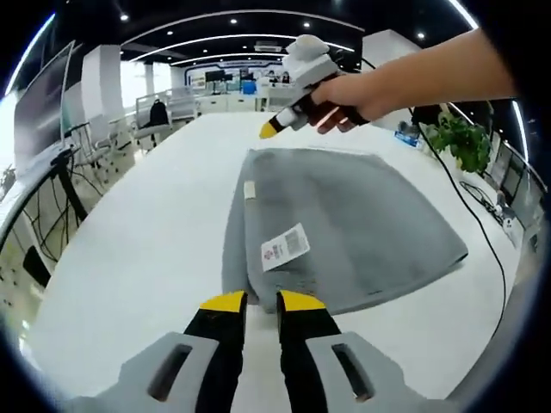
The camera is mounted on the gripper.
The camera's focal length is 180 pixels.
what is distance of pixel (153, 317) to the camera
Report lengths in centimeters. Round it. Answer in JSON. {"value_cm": 11}
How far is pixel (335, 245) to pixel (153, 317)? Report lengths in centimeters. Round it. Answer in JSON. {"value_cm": 20}
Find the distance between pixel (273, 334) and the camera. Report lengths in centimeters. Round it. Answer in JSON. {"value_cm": 12}
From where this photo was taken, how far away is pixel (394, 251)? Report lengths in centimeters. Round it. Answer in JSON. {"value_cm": 19}
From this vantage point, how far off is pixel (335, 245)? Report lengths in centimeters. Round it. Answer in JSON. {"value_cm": 19}
